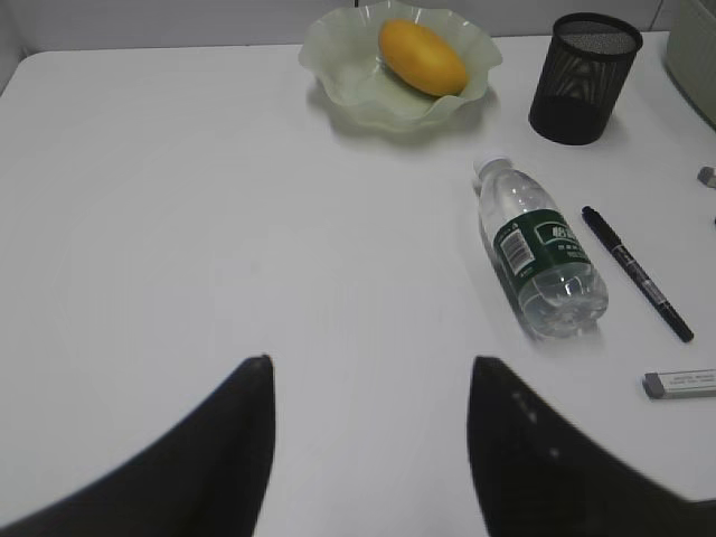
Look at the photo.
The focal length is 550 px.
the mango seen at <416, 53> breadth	0.062 m
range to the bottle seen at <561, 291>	0.383 m
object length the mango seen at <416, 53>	0.116 m
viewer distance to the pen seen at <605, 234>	0.475 m
